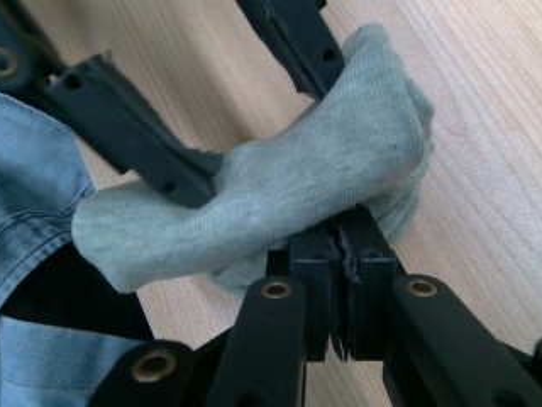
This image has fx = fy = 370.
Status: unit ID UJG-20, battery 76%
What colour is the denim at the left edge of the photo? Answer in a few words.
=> Light blue
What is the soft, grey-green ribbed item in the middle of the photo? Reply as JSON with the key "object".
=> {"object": "sock"}
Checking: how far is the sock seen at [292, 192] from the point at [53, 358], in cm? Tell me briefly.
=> Around 18.0 centimetres.
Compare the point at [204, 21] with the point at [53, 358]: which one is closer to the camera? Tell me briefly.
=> The point at [204, 21] is closer.
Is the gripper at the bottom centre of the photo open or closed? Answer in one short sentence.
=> The gripper at the bottom centre is closed.
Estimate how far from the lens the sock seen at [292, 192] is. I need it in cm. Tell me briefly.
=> Close to 6.7 centimetres.
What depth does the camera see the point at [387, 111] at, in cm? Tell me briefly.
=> Estimated at 6.8 centimetres.
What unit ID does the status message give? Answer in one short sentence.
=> The unit ID is UJG-20.
